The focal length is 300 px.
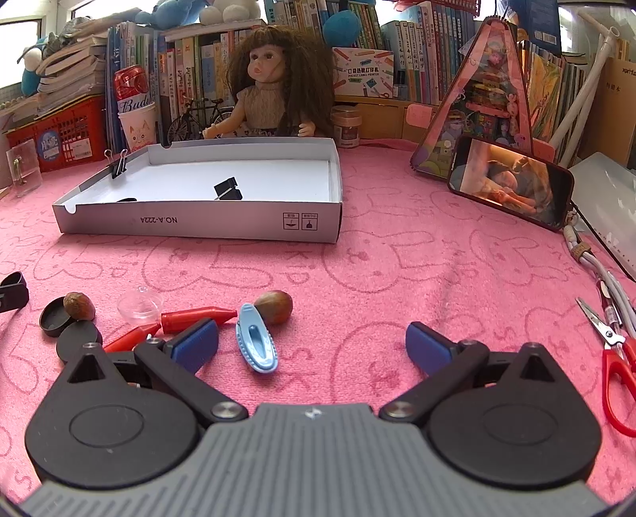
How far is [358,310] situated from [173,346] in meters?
0.12

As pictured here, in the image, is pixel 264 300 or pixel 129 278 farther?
pixel 129 278

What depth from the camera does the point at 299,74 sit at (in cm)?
39.1

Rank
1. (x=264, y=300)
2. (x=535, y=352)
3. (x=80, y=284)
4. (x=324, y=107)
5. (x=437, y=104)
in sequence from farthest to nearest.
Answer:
(x=437, y=104) → (x=324, y=107) → (x=80, y=284) → (x=264, y=300) → (x=535, y=352)

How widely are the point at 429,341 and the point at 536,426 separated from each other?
0.07m

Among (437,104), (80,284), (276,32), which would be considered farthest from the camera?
(437,104)

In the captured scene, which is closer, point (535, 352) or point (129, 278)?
point (535, 352)

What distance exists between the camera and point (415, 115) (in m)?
0.39

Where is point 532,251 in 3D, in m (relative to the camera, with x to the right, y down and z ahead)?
(0.221, -0.002, 0.241)

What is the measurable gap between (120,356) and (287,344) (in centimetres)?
9.3

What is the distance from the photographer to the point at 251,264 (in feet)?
0.70

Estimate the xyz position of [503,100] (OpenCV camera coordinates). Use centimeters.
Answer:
(25.1, -20.4, 29.8)

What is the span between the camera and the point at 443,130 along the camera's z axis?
1.145 feet

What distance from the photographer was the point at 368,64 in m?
0.47

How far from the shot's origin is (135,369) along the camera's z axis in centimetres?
7.6

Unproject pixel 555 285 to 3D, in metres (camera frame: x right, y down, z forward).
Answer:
(0.213, 0.028, 0.197)

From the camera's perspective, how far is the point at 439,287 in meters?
0.20

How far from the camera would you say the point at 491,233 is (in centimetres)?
26.7

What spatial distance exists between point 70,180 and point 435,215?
60.6 centimetres

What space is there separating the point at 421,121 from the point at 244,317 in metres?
0.39

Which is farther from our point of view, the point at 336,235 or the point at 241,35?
the point at 241,35

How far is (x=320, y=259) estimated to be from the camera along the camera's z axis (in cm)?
22.2

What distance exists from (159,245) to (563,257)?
15.54 inches
